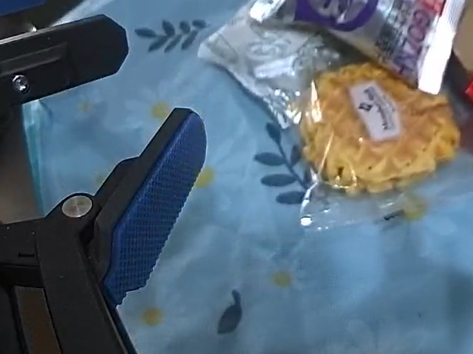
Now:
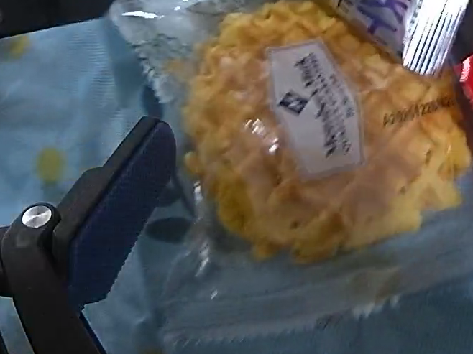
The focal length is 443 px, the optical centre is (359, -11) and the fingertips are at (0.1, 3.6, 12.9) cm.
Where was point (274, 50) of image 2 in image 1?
[350, 87]
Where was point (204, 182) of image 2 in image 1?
[318, 158]
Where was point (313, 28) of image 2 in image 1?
[370, 75]
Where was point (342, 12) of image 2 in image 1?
[385, 65]
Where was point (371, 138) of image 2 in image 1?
[405, 125]
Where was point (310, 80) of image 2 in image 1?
[372, 97]
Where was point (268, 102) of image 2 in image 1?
[351, 109]
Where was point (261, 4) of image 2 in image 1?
[339, 67]
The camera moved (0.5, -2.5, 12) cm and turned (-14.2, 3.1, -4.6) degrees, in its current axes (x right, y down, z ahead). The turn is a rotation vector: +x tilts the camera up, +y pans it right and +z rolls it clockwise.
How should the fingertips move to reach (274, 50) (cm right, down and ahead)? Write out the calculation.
In image 1: (350, 87)
Lens distortion: small
Without the rotation = (350, 87) rotated by (14.2, -3.1, 4.6) degrees = (323, -26)
Disparity in y = -26 − 50 = -76 px
Pixels from centre = -26 − (-11) = -15 px
Depth = (focal length × move down − pixels from centre × move ahead) / disparity = (443 × (-2.5) − (-15) × 12) / (-76) = (-1107.5 − (-180)) / (-76) = -927.5 / (-76) = 12.2 cm
Right of the camera = (x − centre x) × depth / focal length = (274 − 359) × 12.2 / 443 = -2.3 cm
Down from the camera = (y − centre y) × depth / focal length = (50 − (-11)) × 12.2 / 443 = 1.7 cm
Offset = (right, down, depth) − fingertips = (-2.3, 1.7, 12.2) − (0.1, 3.6, 12.9) = (-2.4, -1.9, -0.7) cm
Between the fingers? no
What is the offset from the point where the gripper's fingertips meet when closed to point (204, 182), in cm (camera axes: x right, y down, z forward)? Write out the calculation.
In image 1: (318, 158)
Lens distortion: large, but it mostly cancels out here
Without the rotation = (318, 158) rotated by (14.2, -3.1, 4.6) degrees = (288, 37)
Disparity in y = 37 − 182 = -145 px
Pixels from centre = 37 − (-11) = 48 px
Depth = (focal length × move down − pixels from centre × move ahead) / disparity = (443 × (-2.5) − 48 × 12) / (-145) = (-1107.5 − 576) / (-145) = -1683.5 / (-145) = 11.6 cm
Right of the camera ≈ -4.6 cm
Down from the camera ≈ 5.7 cm
Offset = (right, down, depth) − fingertips = (-4.6, 5.7, 11.6) − (0.1, 3.6, 12.9) = (-4.7, 2.1, -1.3) cm
Between the fingers? maybe
